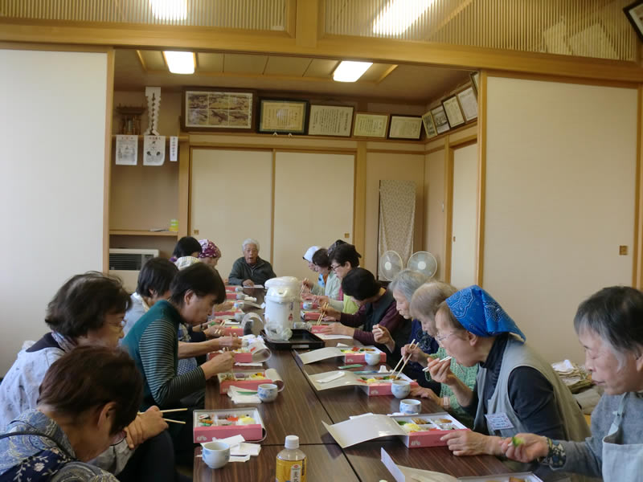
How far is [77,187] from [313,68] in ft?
9.97

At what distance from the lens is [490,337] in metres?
1.76

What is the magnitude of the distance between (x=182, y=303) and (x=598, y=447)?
1.53m

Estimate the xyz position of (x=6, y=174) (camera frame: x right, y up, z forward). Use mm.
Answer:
(-2242, 471, 3875)

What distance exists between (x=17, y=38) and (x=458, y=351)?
147 inches

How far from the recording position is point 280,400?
1.97 metres

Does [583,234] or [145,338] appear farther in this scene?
[583,234]

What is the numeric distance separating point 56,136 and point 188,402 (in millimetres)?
2413

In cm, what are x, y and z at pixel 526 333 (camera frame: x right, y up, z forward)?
(169, -76, 448)

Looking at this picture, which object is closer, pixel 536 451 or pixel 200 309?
pixel 536 451

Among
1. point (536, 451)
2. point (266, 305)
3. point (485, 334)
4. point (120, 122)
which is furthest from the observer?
point (120, 122)

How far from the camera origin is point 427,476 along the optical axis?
1317 mm

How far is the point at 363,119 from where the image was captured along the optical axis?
22.6 feet

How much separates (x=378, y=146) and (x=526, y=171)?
2.92m

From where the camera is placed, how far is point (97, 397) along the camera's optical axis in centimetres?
112

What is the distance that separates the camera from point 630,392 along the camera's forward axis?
1.31 m

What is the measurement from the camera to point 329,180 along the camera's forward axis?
7.00 m

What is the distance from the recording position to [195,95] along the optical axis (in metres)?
6.57

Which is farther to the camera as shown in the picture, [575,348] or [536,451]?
[575,348]

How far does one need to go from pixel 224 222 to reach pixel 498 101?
12.2 feet

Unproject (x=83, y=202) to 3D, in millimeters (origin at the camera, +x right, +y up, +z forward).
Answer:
(-1716, 282, 3938)

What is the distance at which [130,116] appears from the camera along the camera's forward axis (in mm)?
6566

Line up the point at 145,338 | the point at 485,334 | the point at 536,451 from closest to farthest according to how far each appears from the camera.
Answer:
the point at 536,451, the point at 485,334, the point at 145,338
